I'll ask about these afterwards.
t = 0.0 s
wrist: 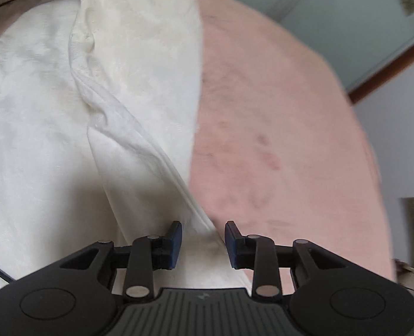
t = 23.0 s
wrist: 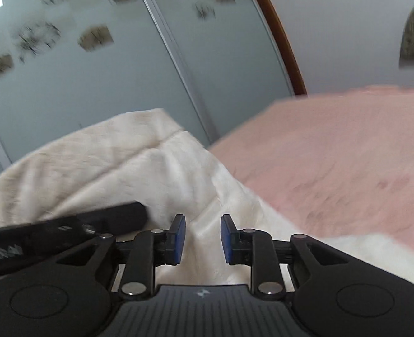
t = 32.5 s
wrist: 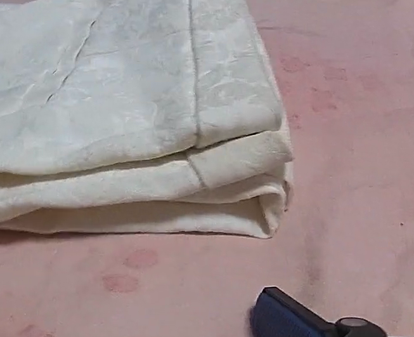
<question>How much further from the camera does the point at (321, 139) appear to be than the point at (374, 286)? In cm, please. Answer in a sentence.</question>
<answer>The depth gap between the point at (374, 286) and the farther point at (321, 139) is 7.6 centimeters.</answer>
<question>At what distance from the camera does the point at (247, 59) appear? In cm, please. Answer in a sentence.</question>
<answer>The point at (247, 59) sits 20.8 centimeters from the camera.</answer>
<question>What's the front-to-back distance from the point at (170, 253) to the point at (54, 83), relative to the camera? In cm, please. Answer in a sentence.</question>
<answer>The point at (54, 83) sits deeper in the scene than the point at (170, 253), by 5.4 centimeters.</answer>
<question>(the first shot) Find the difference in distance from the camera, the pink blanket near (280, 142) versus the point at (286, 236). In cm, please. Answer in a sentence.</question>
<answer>The distance from the camera to the pink blanket near (280, 142) minus the distance to the point at (286, 236) comes out to 6.9 centimeters.</answer>
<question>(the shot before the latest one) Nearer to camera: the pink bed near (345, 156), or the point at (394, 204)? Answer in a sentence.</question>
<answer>Of the pink bed near (345, 156) and the point at (394, 204), the lower depth value goes to the point at (394, 204).</answer>
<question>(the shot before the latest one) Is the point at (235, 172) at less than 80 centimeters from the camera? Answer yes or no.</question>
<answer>yes</answer>
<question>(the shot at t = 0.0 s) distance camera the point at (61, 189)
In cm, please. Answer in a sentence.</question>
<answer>The point at (61, 189) has a depth from the camera of 15.3 centimeters.</answer>
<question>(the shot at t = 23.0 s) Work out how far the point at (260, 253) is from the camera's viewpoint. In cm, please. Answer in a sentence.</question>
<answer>From the lens, the point at (260, 253) is about 7.8 centimeters away.</answer>
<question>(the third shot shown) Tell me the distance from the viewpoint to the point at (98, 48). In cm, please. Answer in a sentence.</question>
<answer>The distance between the lens and the point at (98, 48) is 25.3 centimeters.</answer>
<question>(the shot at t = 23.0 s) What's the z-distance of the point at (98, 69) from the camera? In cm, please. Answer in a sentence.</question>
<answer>The point at (98, 69) is at a depth of 69.5 centimeters.</answer>
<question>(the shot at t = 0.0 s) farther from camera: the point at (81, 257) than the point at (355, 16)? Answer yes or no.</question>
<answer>no</answer>
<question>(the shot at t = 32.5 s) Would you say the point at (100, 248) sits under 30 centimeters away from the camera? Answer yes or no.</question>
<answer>yes</answer>
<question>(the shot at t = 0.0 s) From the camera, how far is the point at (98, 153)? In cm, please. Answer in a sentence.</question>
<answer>In camera coordinates, the point at (98, 153) has a depth of 15.2 centimeters.</answer>
